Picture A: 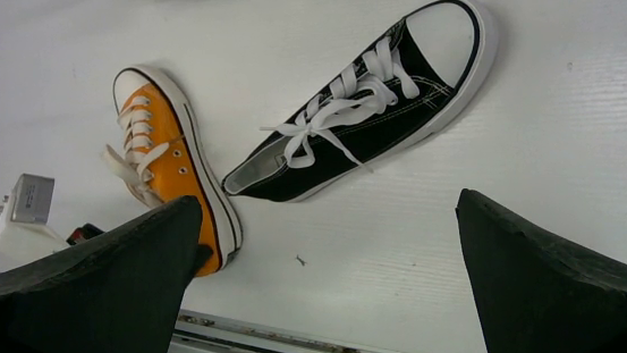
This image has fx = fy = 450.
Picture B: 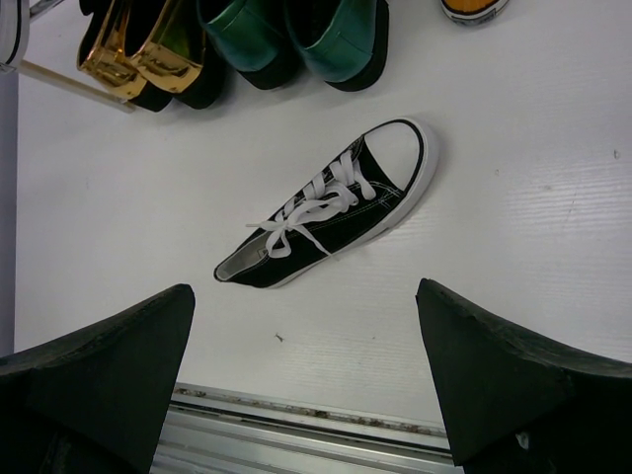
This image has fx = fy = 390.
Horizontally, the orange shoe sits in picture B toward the right.
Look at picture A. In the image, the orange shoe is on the left.
